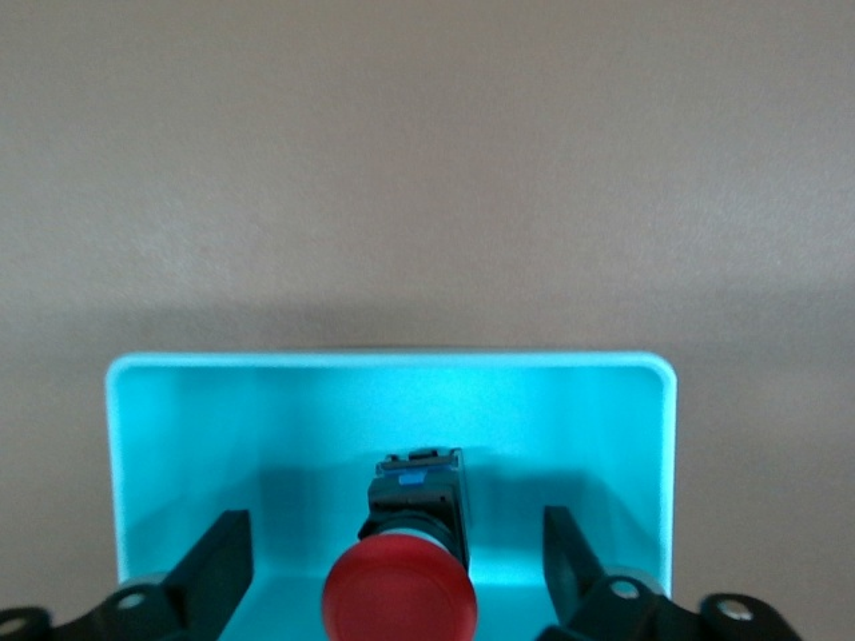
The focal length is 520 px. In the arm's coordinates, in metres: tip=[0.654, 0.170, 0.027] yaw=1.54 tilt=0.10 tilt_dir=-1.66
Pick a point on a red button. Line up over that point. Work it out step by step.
Red button: pixel (396, 588)
Spot straight below the gripper: (399, 521)
Gap right in the image ≈ 0.007 m
Gap up in the image ≈ 0.005 m, ignoring height (the point only appears below the landing spot because of the viewpoint)
Image right, in the arm's axes = (cos(yaw), sin(yaw)) = (cos(1.54), sin(1.54)) = (0.031, 1.000)
Image up, in the arm's axes = (-sin(yaw), cos(yaw)) = (-1.000, 0.031)
Move = gap right * image right + gap up * image up = 0.007 * (0.031, 1.000) + 0.005 * (-1.000, 0.031) = (-0.005, 0.007) m
Goal = tip + move = (0.654, 0.170) + (-0.005, 0.007) = (0.649, 0.177) m
Length of the move = sqrt((-0.005)^2 + 0.007^2) = 0.009 m
Lined up already (within 0.02 m)? 0.009 < 0.02, so yes
